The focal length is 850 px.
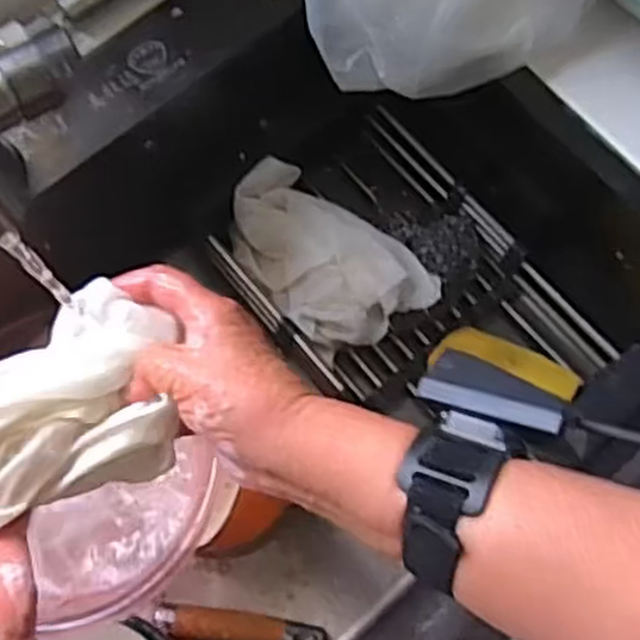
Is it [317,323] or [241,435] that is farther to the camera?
[317,323]

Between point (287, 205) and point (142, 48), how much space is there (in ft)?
0.541

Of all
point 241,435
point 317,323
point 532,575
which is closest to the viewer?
point 532,575

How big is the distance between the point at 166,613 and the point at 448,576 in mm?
339

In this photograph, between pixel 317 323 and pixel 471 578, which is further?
pixel 317 323

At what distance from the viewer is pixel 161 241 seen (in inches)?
26.21

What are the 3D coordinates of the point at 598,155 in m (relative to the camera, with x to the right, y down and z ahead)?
(0.178, -0.106, 0.542)

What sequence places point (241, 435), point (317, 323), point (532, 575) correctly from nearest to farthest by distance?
point (532, 575), point (241, 435), point (317, 323)

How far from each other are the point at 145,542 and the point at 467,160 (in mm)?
374

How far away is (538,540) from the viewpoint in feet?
1.044

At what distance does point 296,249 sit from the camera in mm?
640

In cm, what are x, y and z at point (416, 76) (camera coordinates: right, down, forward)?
(6.2, -15.7, 53.8)

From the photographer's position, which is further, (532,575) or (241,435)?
(241,435)

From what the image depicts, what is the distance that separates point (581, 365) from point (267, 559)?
28.7 centimetres

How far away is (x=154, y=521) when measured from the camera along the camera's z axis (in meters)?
0.622

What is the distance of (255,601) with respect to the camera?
2.151 feet

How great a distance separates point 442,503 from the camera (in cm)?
33.1

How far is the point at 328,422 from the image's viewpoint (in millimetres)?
360

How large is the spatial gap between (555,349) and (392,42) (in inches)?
11.81

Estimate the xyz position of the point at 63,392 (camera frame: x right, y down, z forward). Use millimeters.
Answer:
(-120, 33, 399)

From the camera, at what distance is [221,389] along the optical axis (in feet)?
1.224

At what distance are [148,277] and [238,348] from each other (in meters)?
0.071

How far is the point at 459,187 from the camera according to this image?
0.659 metres
